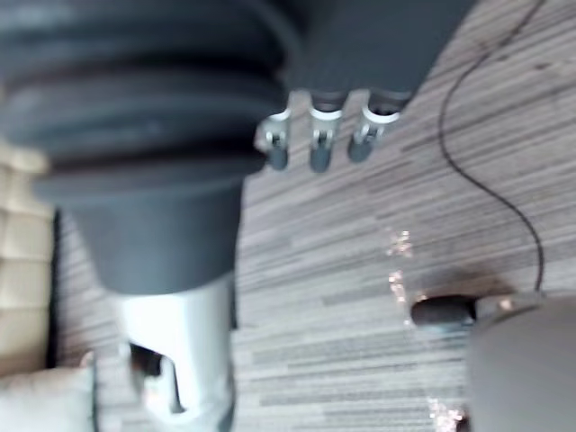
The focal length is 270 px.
From where this photo was taken, how far away is the point at (344, 281) in m? A rough figure will do. Just the number.
Answer:
0.62
Work out how far the point at (327, 384) is from the camera's viewpoint. (in m) A rough figure will do. Just the number.
Answer:
0.60
At what distance from the camera does the point at (227, 340) appear in m? A rough figure will do. Just the number.
Answer:
0.10
If I'm looking through this camera, how far away is the point at (326, 49) in m? A rough figure will do. Just the number.
Answer:
0.06
What's the range from the camera to the point at (432, 163) in m? A rough figure will do. Just the number.
Answer:
0.57
How far is the point at (544, 280) from me, looking through this camera in m? A rough figure will do. Just the number.
Answer:
0.46
In this picture, how far from the camera is the point at (396, 167) in m? A rough figure will do. Just the number.
Answer:
0.60
